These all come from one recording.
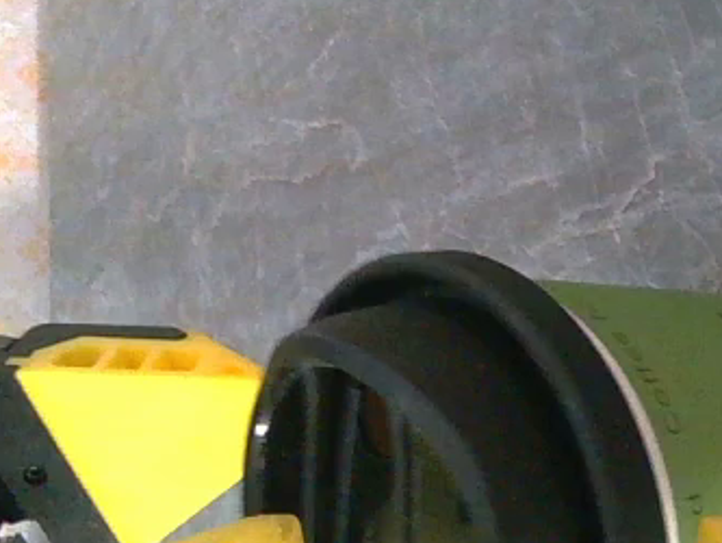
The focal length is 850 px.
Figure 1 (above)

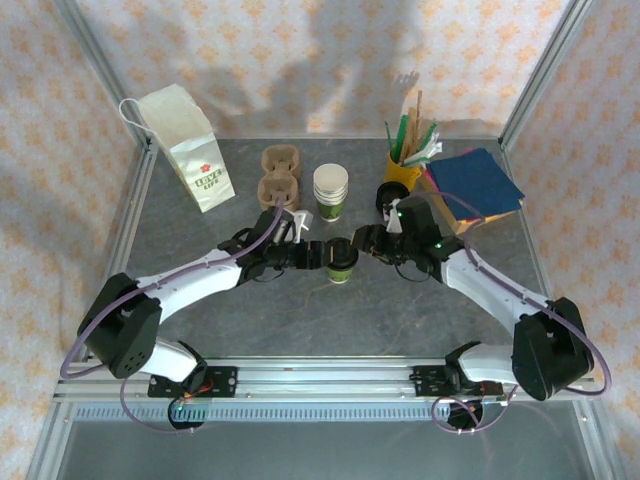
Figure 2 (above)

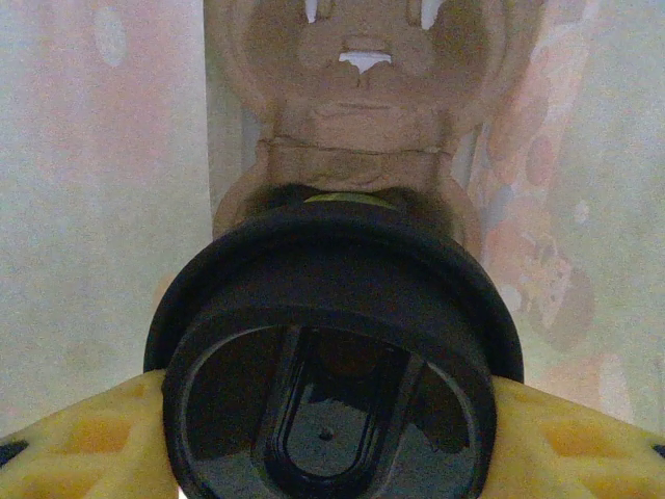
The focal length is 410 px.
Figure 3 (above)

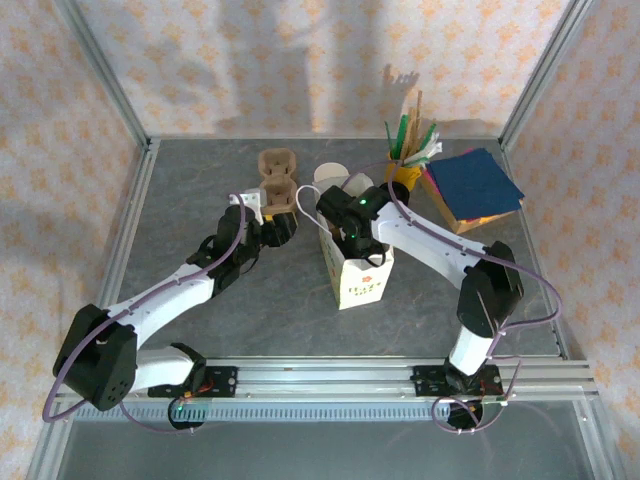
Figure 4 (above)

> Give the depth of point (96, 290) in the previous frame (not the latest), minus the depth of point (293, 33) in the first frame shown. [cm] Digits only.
-19.5
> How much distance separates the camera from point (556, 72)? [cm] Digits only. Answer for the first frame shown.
25.3
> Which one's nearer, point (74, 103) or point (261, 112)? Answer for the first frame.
point (261, 112)
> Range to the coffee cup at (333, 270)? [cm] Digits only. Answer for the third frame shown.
7.5
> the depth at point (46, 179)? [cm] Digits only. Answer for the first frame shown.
67.2
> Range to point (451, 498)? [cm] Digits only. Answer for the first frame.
11.7
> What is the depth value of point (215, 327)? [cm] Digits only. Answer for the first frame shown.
45.0
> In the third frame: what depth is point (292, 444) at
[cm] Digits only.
8.5
